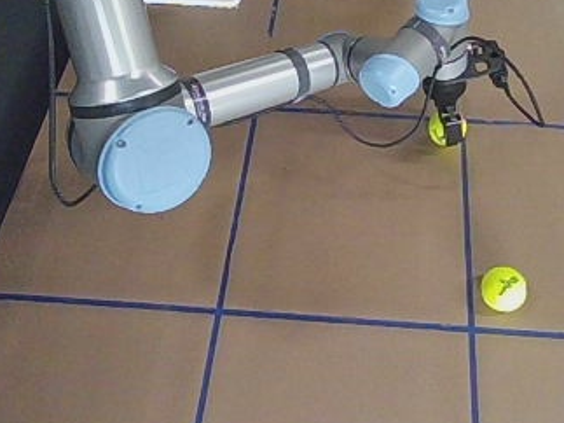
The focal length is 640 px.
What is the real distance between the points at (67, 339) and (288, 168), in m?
0.45
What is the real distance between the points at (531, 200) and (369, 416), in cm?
46.1
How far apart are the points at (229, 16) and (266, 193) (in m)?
0.45
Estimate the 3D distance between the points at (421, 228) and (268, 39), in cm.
52.4
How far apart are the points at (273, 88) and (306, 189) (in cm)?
28.9
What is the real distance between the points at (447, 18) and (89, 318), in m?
0.72
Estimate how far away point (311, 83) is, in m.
0.95
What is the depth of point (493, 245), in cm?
108.5
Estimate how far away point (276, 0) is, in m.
1.42
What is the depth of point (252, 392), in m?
0.95
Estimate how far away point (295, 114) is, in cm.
124.2
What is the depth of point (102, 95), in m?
0.64
